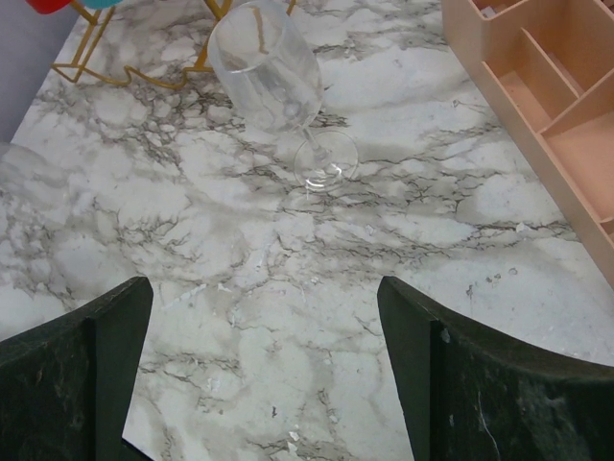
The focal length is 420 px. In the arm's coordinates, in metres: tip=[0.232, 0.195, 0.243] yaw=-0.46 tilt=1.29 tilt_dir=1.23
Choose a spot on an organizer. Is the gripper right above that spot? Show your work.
Organizer: pixel (573, 62)
Spot straight below the gripper: (382, 354)
Offset right in the picture ≈ 0.181 m
Offset up in the picture ≈ 0.216 m
Picture right, in the arm's axes = (cos(yaw), sin(yaw)) = (cos(-0.46), sin(-0.46)) = (0.896, -0.444)
Picture up, in the arm's axes = (-sin(yaw), cos(yaw)) = (0.444, 0.896)
Move = offset right * picture right + offset up * picture up = 0.181 * (0.896, -0.444) + 0.216 * (0.444, 0.896) = (0.258, 0.113) m
Target = tip + move = (0.232, 0.195) + (0.258, 0.113) = (0.490, 0.308) m
Length of the move = sqrt(0.258^2 + 0.113^2) = 0.282 m
Lined up (within 0.02 m)? 0.282 >= 0.02, so no
